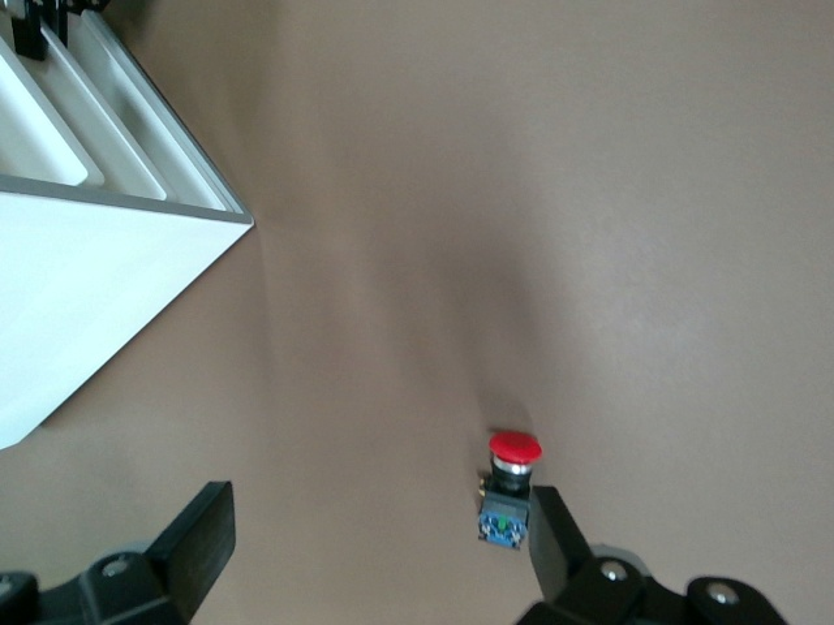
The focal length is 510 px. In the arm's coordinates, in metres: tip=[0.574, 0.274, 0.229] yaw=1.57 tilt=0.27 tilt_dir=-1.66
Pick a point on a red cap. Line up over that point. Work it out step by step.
Red cap: at (516, 448)
Where the gripper would land: (483, 364)
Offset right in the picture: about 0.028 m
Offset up in the picture: about -0.056 m
Picture right, in the arm's axes = (cos(yaw), sin(yaw)) = (cos(1.57), sin(1.57)) = (0.001, 1.000)
Picture up, in the arm's axes = (-sin(yaw), cos(yaw)) = (-1.000, 0.001)
Move = offset right * picture right + offset up * picture up = 0.028 * (0.001, 1.000) + (-0.056) * (-1.000, 0.001) = (0.056, 0.028) m
New position = tip + move = (0.574, 0.274) + (0.056, 0.028) = (0.630, 0.302) m
Length of the move = sqrt(0.056^2 + 0.028^2) = 0.063 m
Lined up to begin with (within 0.02 m)? 0.063 >= 0.02, so no
